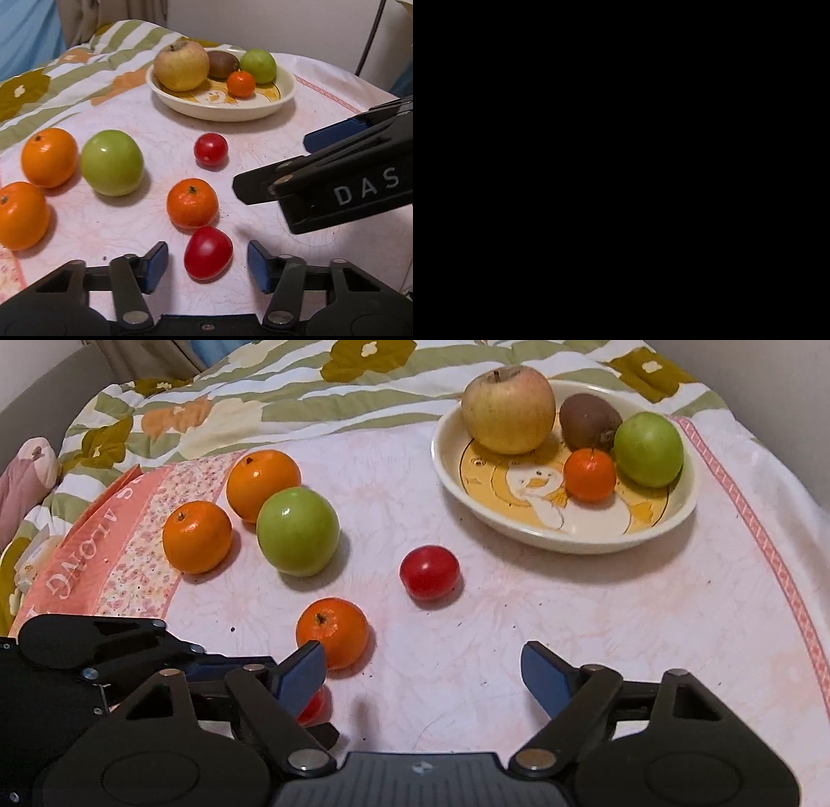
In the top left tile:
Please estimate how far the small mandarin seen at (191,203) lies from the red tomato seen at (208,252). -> Approx. 3.6 cm
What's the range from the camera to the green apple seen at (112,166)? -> Approx. 17.4 cm
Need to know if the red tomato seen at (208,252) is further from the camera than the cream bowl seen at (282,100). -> No
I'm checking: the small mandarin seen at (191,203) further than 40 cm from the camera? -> No
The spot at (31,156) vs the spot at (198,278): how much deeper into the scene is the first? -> Approx. 3.2 cm
